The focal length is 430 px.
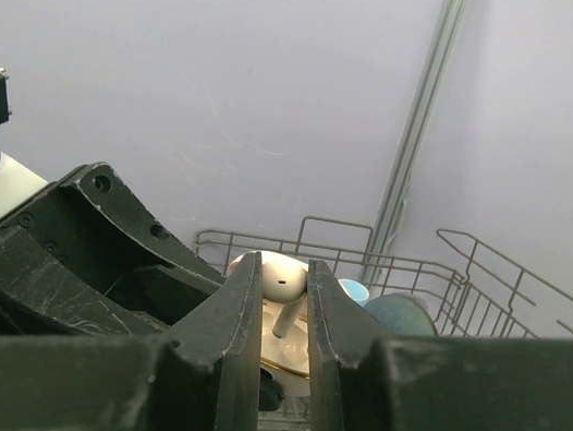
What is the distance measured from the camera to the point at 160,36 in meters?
0.566

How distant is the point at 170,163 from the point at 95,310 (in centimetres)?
50.1

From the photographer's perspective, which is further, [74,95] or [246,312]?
[74,95]

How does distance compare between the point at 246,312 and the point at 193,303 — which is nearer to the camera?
the point at 246,312

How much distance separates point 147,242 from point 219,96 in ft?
1.609

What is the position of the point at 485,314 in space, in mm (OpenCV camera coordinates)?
(333, 166, 703)

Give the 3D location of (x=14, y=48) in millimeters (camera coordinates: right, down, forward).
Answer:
(-312, -191, 491)

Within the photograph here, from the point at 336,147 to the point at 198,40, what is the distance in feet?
1.024

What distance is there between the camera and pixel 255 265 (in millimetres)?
133

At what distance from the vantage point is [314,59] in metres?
0.697

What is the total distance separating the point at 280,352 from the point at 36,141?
20.04 inches

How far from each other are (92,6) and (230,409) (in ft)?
1.897

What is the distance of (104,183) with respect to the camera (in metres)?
0.191

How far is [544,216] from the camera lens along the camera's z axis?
682 mm

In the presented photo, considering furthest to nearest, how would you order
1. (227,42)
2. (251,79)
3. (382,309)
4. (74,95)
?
(251,79) > (227,42) > (74,95) > (382,309)

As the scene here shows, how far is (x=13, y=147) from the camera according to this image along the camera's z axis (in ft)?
1.726

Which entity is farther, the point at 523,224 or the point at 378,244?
the point at 378,244

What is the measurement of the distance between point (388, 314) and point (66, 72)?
475 mm

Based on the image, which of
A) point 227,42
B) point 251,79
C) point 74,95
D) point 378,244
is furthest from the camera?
point 378,244

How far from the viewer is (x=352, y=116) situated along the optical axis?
78.1 cm

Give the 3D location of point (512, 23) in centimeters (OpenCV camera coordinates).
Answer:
(38.8, -32.9, 72.2)

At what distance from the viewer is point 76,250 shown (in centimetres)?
18.4

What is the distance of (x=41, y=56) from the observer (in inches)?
19.95
